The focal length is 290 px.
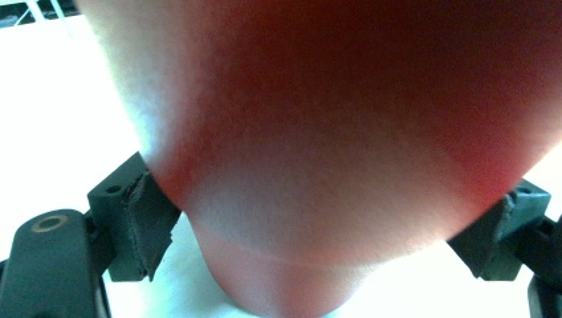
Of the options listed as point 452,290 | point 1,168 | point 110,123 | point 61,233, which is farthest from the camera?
point 110,123

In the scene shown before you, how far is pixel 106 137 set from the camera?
18.1 cm

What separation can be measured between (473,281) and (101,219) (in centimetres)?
15.1

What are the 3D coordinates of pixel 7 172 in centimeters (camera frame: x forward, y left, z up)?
(15.7, 15.0, -0.7)

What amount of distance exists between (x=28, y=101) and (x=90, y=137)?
2.48 inches

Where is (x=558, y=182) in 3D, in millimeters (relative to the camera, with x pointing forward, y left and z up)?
(175, -169, -14)

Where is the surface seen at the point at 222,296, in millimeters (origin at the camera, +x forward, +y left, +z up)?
(125, 26, -60)

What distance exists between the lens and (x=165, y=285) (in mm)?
126

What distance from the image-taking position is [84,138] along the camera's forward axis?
0.586 ft

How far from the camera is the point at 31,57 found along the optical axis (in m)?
0.235

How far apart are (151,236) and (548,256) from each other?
0.312 ft

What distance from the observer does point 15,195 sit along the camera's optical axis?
149 millimetres

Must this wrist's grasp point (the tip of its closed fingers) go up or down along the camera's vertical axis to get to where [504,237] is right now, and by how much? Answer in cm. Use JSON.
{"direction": "down", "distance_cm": 2.4}

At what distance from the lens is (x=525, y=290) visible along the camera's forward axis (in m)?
0.127

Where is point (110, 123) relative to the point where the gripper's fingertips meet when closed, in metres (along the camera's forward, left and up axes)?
(0.081, 0.117, 0.019)

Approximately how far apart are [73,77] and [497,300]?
30.0 cm

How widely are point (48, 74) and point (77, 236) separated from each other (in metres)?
0.226

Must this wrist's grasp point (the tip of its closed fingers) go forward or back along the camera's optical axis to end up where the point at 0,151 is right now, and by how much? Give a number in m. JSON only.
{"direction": "forward", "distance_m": 0.057}

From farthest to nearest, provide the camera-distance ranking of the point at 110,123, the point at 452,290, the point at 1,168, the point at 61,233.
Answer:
the point at 110,123 > the point at 1,168 > the point at 452,290 > the point at 61,233

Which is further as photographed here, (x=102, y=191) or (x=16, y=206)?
(x=16, y=206)

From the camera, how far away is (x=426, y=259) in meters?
0.136

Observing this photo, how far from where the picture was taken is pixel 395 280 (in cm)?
13.0

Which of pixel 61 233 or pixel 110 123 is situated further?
pixel 110 123

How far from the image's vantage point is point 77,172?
162 mm

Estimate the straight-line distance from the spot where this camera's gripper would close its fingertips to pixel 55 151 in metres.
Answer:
0.153

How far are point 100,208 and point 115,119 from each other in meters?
0.147

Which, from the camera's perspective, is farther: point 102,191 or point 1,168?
point 1,168
